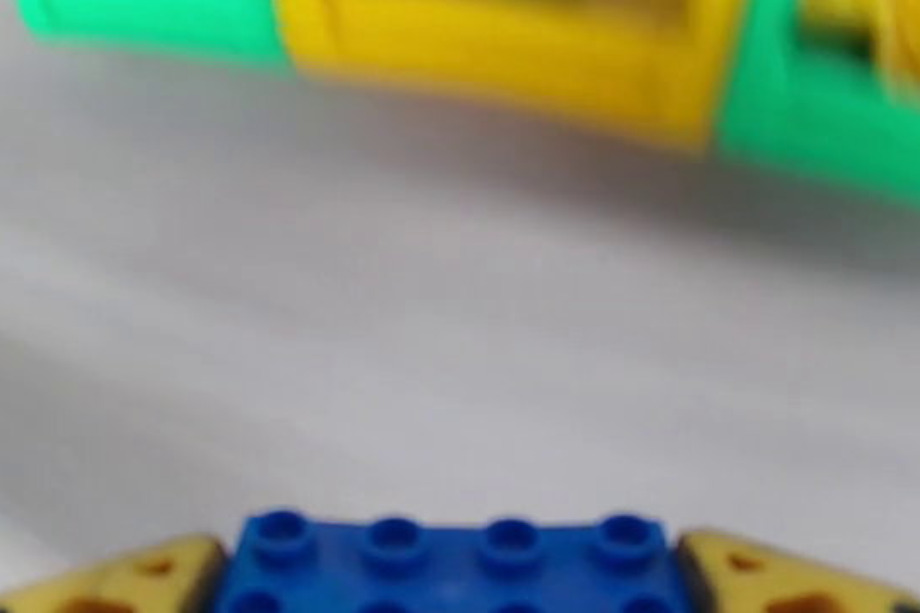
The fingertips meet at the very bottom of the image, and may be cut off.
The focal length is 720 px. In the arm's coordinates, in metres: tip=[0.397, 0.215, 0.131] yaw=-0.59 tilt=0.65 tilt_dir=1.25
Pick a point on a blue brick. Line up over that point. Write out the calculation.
Blue brick: at (454, 595)
Where the gripper would land: (471, 575)
Offset right in the image: about 0.003 m
Offset up in the image: about 0.008 m, after correcting for the viewing angle (in raw pixels, the point is below the landing spot)
Image right, in the arm's axes = (cos(yaw), sin(yaw)) = (cos(-0.59), sin(-0.59)) = (0.831, -0.556)
Image up, in the arm's axes = (-sin(yaw), cos(yaw)) = (0.556, 0.831)
Move = offset right * image right + offset up * image up = 0.003 * (0.831, -0.556) + 0.008 * (0.556, 0.831) = (0.007, 0.005) m
Goal = tip + move = (0.397, 0.215) + (0.007, 0.005) = (0.404, 0.220) m
Distance to move = sqrt(0.007^2 + 0.005^2) = 0.009 m
Lined up to begin with (within 0.02 m)? 0.009 < 0.02, so yes
